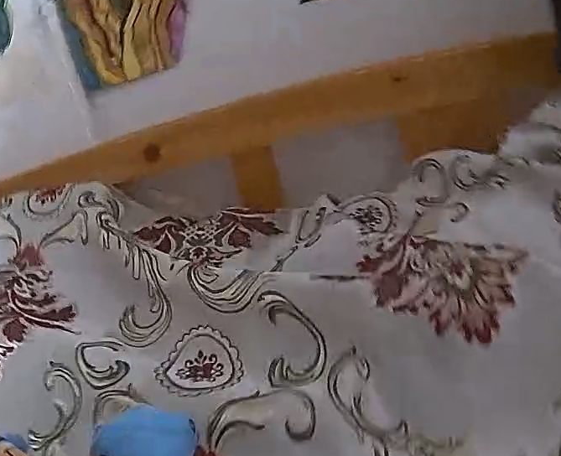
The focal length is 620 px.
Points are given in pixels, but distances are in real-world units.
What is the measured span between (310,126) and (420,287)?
0.34 metres

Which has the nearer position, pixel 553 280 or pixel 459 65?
pixel 553 280

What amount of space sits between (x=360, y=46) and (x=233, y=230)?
10.28 inches

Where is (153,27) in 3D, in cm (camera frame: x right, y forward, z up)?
(-14.3, 72.2, 24.6)

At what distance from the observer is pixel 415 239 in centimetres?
43.7

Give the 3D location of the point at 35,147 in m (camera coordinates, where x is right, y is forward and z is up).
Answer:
(-0.320, 0.789, 0.115)

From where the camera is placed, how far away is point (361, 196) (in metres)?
0.63

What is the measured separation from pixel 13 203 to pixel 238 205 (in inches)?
9.86

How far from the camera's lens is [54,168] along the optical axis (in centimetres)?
72.5

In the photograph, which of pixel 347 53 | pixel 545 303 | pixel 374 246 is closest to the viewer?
pixel 545 303

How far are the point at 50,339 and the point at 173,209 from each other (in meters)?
0.29

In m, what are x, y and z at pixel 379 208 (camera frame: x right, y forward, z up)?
(0.092, 0.580, 0.020)

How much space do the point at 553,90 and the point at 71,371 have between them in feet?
1.62

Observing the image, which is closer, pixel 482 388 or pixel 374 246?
pixel 482 388

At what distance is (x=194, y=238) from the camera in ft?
2.04

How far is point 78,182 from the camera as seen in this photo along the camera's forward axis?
0.72m

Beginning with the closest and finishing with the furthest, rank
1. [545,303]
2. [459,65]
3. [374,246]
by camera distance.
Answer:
1. [545,303]
2. [374,246]
3. [459,65]

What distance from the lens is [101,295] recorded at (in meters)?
0.53

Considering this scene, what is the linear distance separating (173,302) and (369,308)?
0.542 ft

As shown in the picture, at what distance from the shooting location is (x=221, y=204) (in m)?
0.71

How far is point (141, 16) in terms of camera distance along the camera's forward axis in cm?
72.1

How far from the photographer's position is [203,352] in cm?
43.8
